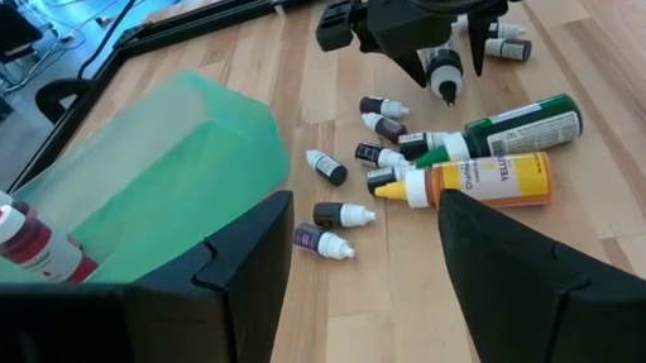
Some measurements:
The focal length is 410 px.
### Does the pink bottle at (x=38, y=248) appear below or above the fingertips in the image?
Below.

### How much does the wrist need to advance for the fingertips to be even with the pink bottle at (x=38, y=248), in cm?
17.9 cm.

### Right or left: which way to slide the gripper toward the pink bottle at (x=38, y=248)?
Left.

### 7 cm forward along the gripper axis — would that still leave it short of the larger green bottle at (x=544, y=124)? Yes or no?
Yes.

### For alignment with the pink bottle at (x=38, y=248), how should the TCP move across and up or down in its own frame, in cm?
Left: 24.7 cm, then down: 13.9 cm.

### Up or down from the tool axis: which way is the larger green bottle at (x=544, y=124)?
Down.

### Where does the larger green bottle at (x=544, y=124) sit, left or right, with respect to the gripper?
Right.

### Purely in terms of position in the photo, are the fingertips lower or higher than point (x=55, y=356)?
Higher.

